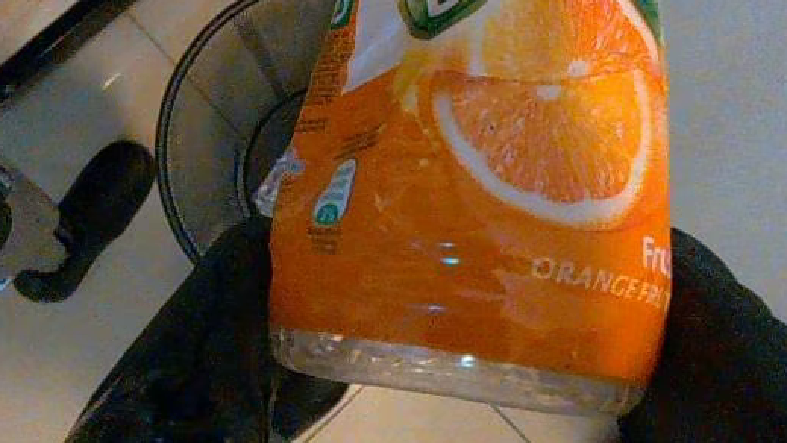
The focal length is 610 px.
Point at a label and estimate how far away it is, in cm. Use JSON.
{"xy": [496, 131], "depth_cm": 7.2}
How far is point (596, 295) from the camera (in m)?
0.068
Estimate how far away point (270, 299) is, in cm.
7.9
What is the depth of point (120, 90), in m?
0.661
